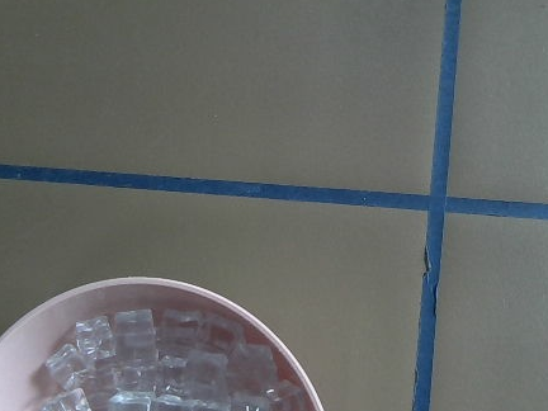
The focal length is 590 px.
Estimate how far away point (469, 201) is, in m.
0.377
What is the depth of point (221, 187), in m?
0.398
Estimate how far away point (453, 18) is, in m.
0.390
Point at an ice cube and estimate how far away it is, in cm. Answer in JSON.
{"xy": [66, 367], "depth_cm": 34.3}
